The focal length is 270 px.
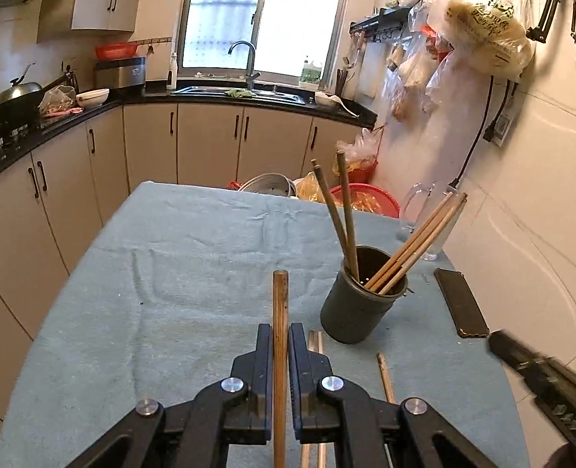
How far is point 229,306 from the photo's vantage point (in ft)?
1.092

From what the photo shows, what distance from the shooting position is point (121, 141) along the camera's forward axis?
1.333m

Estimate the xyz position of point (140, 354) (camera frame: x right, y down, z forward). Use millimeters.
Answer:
(-164, 130, 247)

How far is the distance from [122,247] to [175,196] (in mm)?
177

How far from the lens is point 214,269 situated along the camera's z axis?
1.246 feet

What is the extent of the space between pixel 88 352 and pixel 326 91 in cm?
201.2

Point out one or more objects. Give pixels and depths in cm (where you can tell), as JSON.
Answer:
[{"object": "black phone", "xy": [460, 301], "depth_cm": 41.8}, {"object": "cloth-covered table", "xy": [187, 268], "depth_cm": 37.0}, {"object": "brown wooden chopstick", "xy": [279, 357]}, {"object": "clear glass jug", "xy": [444, 234]}, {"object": "dark round utensil cup", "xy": [358, 308], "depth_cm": 28.5}]

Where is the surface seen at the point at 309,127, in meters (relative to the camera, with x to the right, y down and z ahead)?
(0.120, -0.578, 1.395)

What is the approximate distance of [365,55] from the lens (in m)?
1.452

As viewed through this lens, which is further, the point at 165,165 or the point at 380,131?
the point at 165,165

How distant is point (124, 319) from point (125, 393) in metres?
0.098

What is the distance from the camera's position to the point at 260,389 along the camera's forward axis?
0.075 m

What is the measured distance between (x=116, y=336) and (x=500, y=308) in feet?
2.351

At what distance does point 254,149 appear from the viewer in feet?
4.798

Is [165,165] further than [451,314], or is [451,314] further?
[165,165]

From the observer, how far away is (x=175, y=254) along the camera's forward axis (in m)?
0.387

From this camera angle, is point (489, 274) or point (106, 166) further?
point (106, 166)

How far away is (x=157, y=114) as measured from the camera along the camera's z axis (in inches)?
50.87
